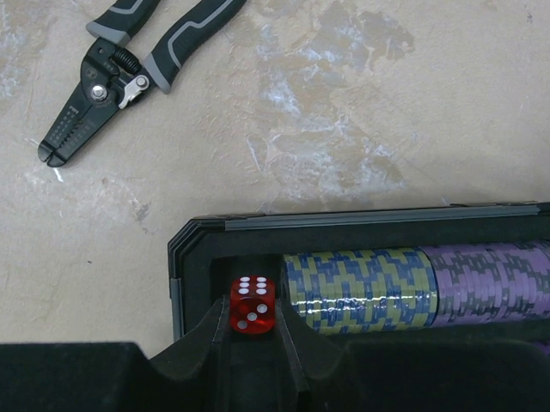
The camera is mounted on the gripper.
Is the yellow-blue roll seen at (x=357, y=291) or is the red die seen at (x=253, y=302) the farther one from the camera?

yellow-blue roll

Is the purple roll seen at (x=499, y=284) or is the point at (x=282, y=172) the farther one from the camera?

point at (x=282, y=172)

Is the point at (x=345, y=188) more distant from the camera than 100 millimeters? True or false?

true

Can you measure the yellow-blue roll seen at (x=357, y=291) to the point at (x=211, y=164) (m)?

0.112

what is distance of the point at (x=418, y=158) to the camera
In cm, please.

23.7

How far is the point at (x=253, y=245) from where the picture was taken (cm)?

17.4

